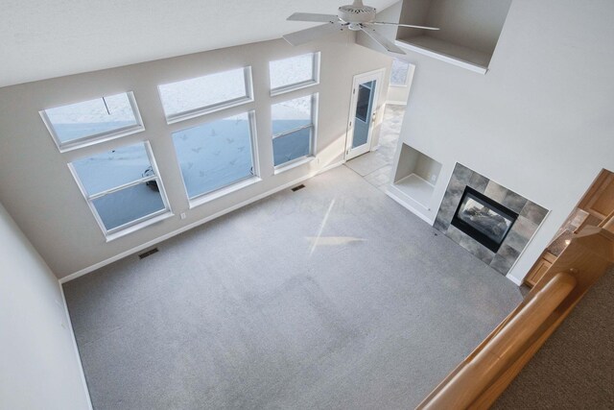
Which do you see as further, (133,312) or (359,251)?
(359,251)

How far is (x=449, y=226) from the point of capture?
6090 mm

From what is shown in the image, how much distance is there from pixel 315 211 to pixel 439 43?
354cm

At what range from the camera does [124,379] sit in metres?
4.20

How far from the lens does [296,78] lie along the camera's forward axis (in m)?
6.18

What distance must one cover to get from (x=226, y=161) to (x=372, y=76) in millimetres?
3757

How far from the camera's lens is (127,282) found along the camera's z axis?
5309 mm

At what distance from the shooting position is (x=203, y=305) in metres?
5.02

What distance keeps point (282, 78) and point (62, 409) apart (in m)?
5.31

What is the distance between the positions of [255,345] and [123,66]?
13.0 feet

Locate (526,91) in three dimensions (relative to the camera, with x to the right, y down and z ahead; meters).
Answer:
(2.78, -1.44, 4.33)

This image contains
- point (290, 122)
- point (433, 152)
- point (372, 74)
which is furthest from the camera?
point (290, 122)

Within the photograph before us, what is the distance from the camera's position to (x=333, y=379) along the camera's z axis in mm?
4234

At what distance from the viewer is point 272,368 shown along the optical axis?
4.34 m

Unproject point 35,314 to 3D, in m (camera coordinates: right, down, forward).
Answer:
(-2.77, 1.11, 3.47)

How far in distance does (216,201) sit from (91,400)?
3.40m

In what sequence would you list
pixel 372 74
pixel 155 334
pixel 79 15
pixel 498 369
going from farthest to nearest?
pixel 372 74 → pixel 155 334 → pixel 79 15 → pixel 498 369

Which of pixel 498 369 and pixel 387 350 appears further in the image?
pixel 387 350

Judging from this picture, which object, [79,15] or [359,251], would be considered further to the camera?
[359,251]

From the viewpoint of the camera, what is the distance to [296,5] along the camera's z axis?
13.4ft

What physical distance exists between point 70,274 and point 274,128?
5468mm

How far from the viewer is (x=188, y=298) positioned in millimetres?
5113

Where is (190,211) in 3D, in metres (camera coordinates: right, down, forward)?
(-2.08, 0.12, 6.07)
